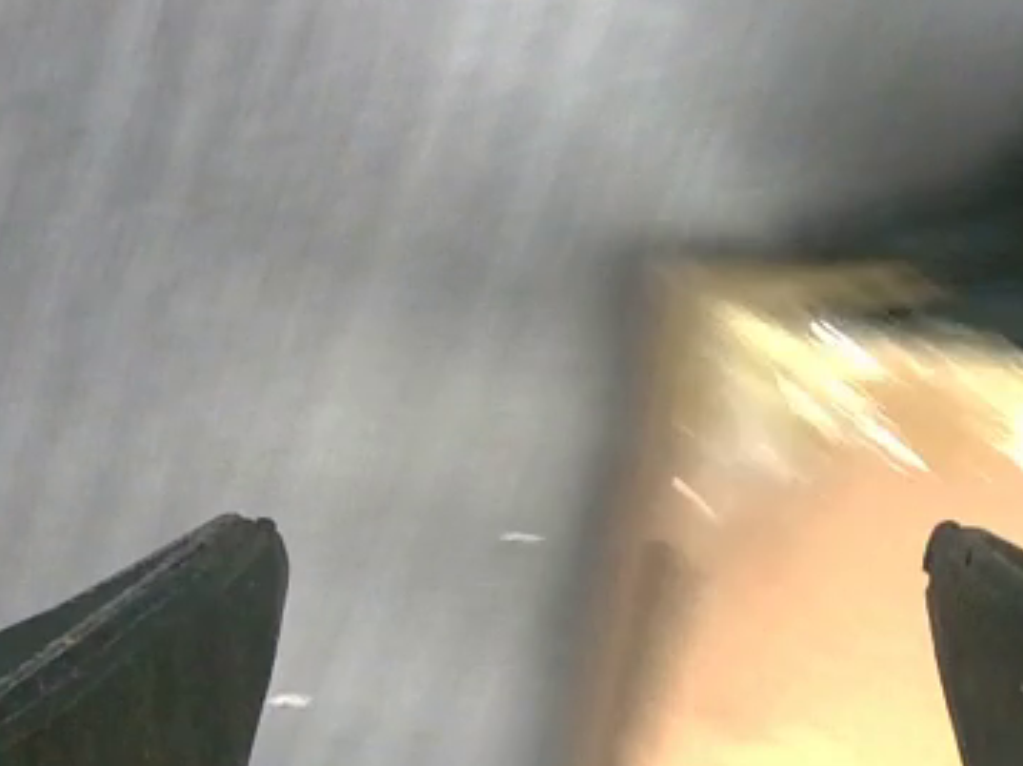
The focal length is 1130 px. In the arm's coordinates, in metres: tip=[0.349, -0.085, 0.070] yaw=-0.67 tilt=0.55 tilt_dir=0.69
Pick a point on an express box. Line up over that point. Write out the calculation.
Express box: pixel (912, 690)
Going straight down, the gripper lands at: (561, 398)
Offset right in the picture ~ 0.076 m
Offset up in the picture ~ -0.072 m
Picture right, in the arm's axes = (cos(yaw), sin(yaw)) = (cos(-0.67), sin(-0.67)) = (0.784, -0.621)
Picture up, in the arm's axes = (-sin(yaw), cos(yaw)) = (0.621, 0.784)
Move = offset right * picture right + offset up * picture up = 0.076 * (0.784, -0.621) + (-0.072) * (0.621, 0.784) = (0.015, -0.104) m
Goal = tip + move = (0.349, -0.085) + (0.015, -0.104) = (0.364, -0.189) m
Distance to move = sqrt(0.015**2 + (-0.104)**2) = 0.105 m
Lined up before the move (within 0.02 m)? 0.105 >= 0.02, so no
